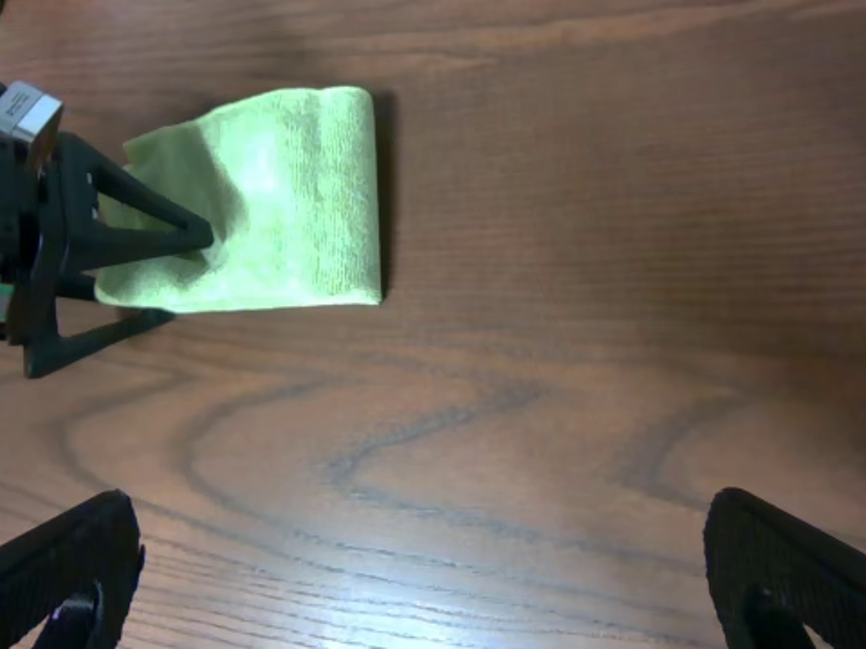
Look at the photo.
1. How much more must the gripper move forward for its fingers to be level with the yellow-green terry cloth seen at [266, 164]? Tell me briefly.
Roughly 23.2 cm.
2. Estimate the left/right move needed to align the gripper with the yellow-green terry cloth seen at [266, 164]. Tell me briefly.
7.6 cm left, approximately.
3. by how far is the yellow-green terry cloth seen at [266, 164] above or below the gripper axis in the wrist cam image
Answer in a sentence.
The yellow-green terry cloth seen at [266, 164] is 2.0 cm up.
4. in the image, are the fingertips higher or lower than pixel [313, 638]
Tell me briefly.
The fingertips are higher in the image.
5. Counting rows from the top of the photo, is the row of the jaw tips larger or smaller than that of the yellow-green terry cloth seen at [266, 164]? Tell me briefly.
The row number is larger for the jaw tips.
